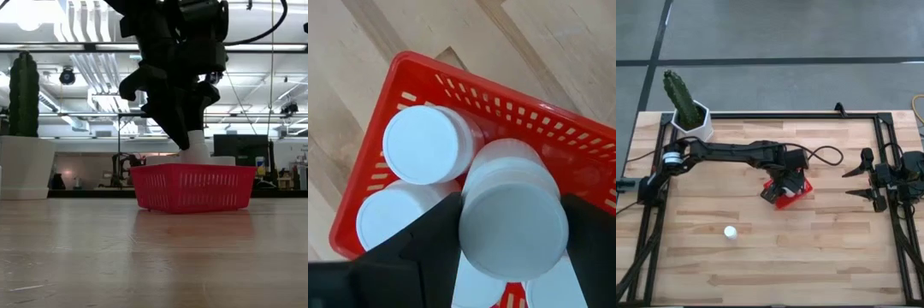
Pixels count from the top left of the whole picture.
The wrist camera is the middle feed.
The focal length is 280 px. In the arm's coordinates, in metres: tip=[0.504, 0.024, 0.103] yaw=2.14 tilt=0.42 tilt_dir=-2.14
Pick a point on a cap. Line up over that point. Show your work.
Cap: at (512, 185)
Spot straight below the gripper: (513, 204)
Gap right in the picture ≈ 0.002 m
Gap up in the picture ≈ 0.009 m
Picture right, in the arm's axes = (cos(yaw), sin(yaw)) = (cos(2.14), sin(2.14)) = (-0.539, 0.842)
Picture up, in the arm's axes = (-sin(yaw), cos(yaw)) = (-0.842, -0.539)
Move = gap right × picture right + gap up × picture up = 0.002 × (-0.539, 0.842) + 0.009 × (-0.842, -0.539) = (-0.009, -0.003) m
New position = tip + move = (0.504, 0.024) + (-0.009, -0.003) = (0.495, 0.021) m
Length of the move = √((-0.009)² + (-0.003)²) = 0.009 m
Already lined up (within 0.02 m)? 0.009 < 0.02, so yes
